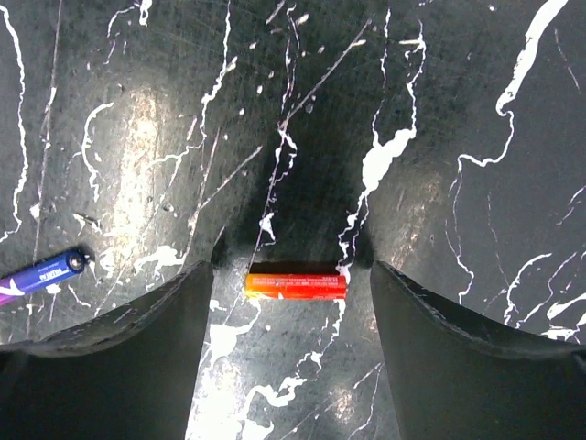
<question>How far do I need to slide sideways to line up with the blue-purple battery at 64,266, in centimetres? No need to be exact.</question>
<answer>For the fingers to line up with the blue-purple battery at 64,266, the hand should shift 9 cm to the left.</answer>
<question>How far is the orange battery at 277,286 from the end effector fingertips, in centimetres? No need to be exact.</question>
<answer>From the fingertips, the distance to the orange battery at 277,286 comes to 1 cm.</answer>
